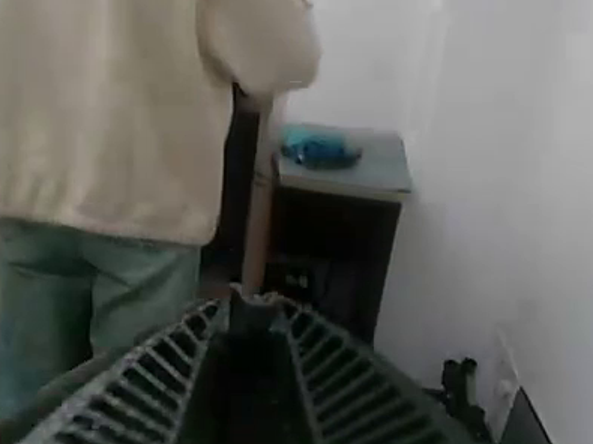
1. the depth at pixel (281, 26)? Give it in m. Number only.
0.85
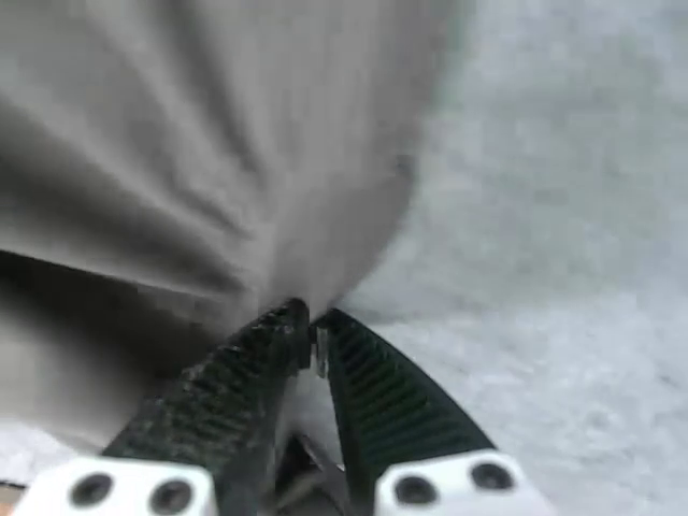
2. the depth at pixel (142, 499)? Give it in m. Number only.
0.07
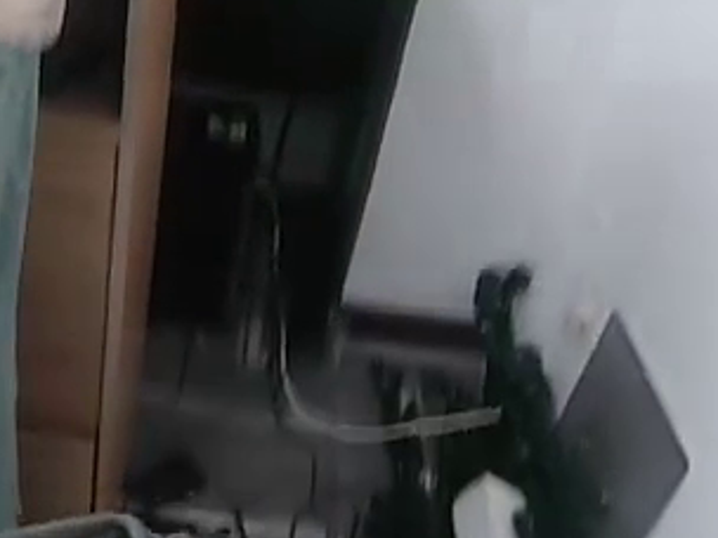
3. the depth at pixel (237, 227)? Give it in m. Number only.
1.64
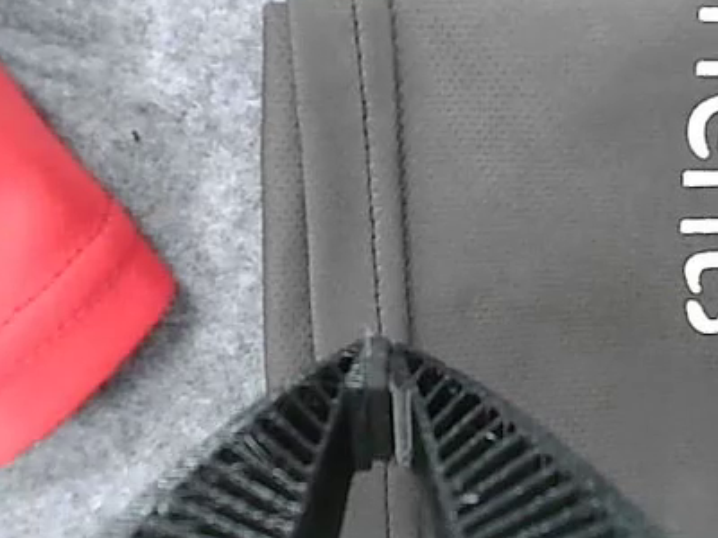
4. the depth at pixel (185, 13)? Give it in m. Number only.
0.16
